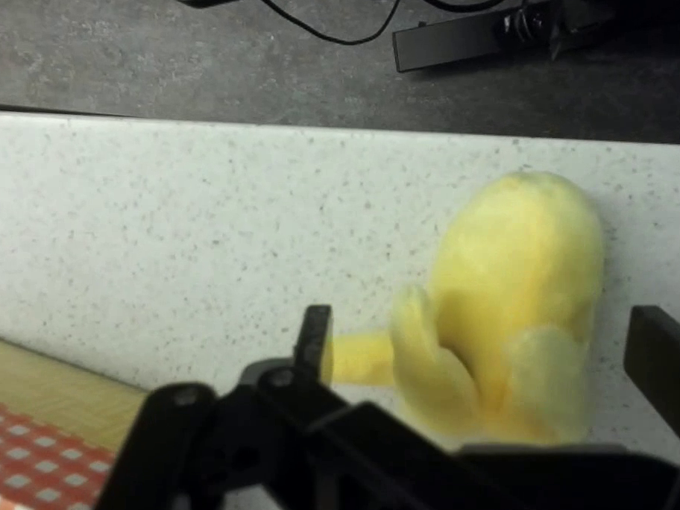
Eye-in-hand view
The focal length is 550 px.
Query: Which sits further from the lens, the soft pale-yellow banana plush toy at (517,260) or the point at (218,84)? Answer in a sentence.
Result: Checking the point at (218,84) against the soft pale-yellow banana plush toy at (517,260), the farther from the camera turns out to be the point at (218,84).
Query: whats closer to the camera the white counter at (115,230) or the point at (209,48)
Answer in a sentence.
Result: Of the white counter at (115,230) and the point at (209,48), the shallower in depth is the white counter at (115,230).
Query: What's the depth of the point at (0,338) in this frame? Answer in a sentence.
Result: Measured from the camera, the point at (0,338) is 284mm away.
Query: How far away does the point at (298,165) sit from the point where this was shot? Answer in a sentence.
Result: In this image, the depth of the point at (298,165) is roughly 224mm.
Query: How far does the camera sit from the point at (228,59)? Answer in a sentence.
Result: The z-distance from the camera to the point at (228,59) is 1283mm.
Query: How far into the scene is the point at (577,126), counting from the camera? Answer in a sentence.
Result: The scene depth at the point at (577,126) is 1037mm.
